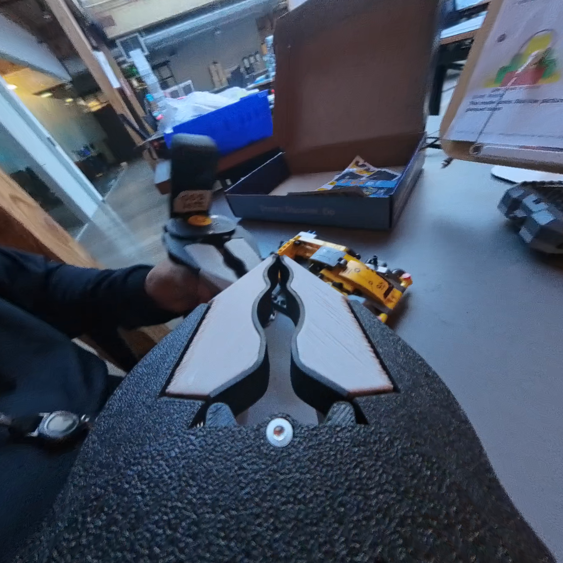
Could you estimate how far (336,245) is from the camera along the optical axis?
0.277m

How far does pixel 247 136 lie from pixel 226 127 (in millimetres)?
61

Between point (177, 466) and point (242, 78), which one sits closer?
point (177, 466)

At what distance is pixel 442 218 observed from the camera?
0.334 meters

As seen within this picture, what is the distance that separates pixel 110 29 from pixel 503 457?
7565 millimetres

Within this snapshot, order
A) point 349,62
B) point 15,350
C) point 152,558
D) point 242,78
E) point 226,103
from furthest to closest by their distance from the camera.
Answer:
point 242,78
point 226,103
point 349,62
point 15,350
point 152,558

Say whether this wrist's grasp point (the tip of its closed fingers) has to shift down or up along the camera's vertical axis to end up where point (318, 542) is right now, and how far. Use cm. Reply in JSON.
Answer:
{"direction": "down", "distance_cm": 5.6}

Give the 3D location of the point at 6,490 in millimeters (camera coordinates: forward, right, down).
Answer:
(176, -204, 155)

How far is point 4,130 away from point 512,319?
5014 millimetres

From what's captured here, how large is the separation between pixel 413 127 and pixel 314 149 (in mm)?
206

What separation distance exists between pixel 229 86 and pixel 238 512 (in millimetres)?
6035

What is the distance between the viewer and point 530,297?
21.8cm

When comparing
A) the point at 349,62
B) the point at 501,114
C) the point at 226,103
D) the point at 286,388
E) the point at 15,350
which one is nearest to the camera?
the point at 286,388

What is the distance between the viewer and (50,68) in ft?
14.404

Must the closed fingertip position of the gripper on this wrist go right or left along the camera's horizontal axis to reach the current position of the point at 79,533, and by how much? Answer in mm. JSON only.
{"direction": "left", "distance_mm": 33}

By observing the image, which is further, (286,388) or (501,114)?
(501,114)

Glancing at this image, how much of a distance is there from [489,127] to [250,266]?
1.118ft

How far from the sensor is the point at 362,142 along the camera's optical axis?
488mm

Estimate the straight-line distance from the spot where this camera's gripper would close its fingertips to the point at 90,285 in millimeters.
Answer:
303

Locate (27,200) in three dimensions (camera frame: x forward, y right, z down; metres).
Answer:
(0.702, -0.754, -0.241)

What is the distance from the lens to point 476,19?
1871 mm

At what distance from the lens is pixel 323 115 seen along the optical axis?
52.6 cm

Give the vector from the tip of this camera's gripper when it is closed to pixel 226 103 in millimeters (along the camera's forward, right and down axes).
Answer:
(501, -152, -479)

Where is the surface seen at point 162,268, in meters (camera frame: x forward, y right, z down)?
(0.282, -0.141, -0.016)

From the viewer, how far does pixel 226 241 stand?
0.261 meters

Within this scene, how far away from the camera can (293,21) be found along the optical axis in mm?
489
